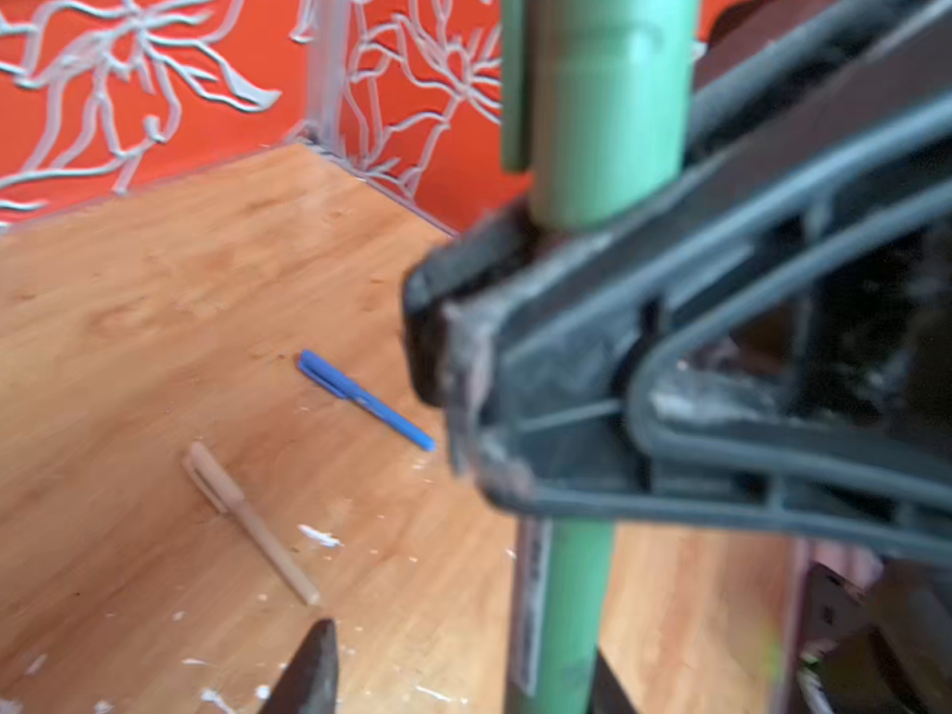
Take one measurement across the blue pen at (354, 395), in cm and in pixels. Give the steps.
Actual size ≈ 13.6 cm
Edges: (299, 356), (431, 450)
Apparent size = √((431 - 299)² + (450 - 356)²) = 162 px
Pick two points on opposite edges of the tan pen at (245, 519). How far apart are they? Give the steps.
Actual size ≈ 13.5 cm
Edges: (187, 450), (316, 603)
Apparent size = √((316 - 187)² + (603 - 450)²) = 200 px
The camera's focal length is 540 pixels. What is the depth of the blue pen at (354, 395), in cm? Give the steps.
Depth = focal length · actual size / apparent size = 540 · 13.6 / 162 = 45.3 cm
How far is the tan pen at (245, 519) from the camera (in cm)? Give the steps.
Depth = focal length · actual size / apparent size = 540 · 13.5 / 200 = 36.5 cm
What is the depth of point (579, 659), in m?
0.07
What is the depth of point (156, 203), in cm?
59.0
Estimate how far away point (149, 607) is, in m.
0.32
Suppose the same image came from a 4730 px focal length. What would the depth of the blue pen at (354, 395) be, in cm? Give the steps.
Depth = focal length · actual size / apparent size = 4730 · 13.6 / 162 = 397.1 cm
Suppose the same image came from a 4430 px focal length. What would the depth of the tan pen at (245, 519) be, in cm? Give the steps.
Depth = focal length · actual size / apparent size = 4430 · 13.5 / 200 = 299.0 cm
